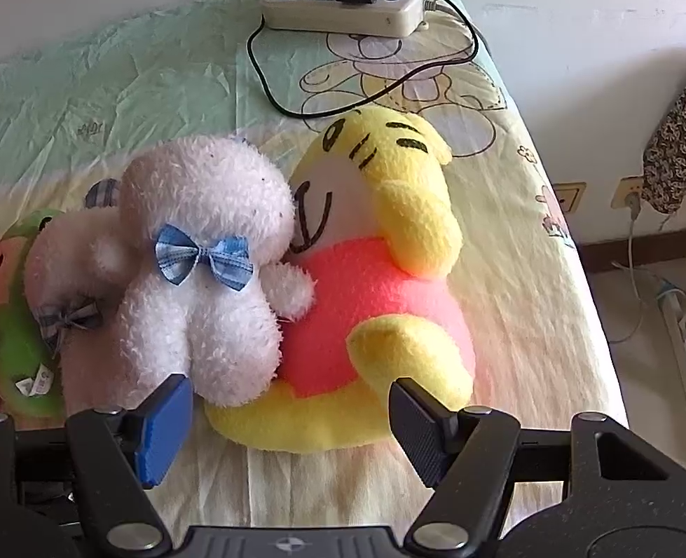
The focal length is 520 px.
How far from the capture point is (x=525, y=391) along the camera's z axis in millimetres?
269

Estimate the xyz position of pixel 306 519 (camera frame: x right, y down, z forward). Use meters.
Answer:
(-0.016, 0.120, 0.243)

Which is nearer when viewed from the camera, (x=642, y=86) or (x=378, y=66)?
(x=378, y=66)

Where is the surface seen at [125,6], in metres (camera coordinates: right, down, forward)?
(-0.280, -0.359, 0.578)

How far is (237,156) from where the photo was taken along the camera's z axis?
21.4 centimetres

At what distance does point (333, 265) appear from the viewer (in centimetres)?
23.4

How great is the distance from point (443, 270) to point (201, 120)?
300 mm

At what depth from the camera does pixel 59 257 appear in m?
0.226

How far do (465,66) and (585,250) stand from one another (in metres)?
0.833

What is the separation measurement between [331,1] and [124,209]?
0.366m

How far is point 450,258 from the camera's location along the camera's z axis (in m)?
0.221

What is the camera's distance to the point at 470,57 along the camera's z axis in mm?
428

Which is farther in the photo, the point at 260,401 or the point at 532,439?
the point at 260,401

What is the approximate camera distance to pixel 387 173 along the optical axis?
9.10 inches

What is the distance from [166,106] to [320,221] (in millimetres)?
294

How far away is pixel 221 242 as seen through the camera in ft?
0.700

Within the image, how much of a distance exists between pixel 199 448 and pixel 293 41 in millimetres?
403

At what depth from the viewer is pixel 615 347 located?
3.542ft

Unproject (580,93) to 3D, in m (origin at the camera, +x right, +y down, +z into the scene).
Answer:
(0.396, -0.296, 0.757)

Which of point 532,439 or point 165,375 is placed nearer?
point 532,439

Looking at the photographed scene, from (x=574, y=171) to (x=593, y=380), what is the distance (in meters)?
0.755

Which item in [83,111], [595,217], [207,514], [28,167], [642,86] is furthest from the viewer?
[595,217]

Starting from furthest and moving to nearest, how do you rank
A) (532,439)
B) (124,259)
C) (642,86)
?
1. (642,86)
2. (124,259)
3. (532,439)
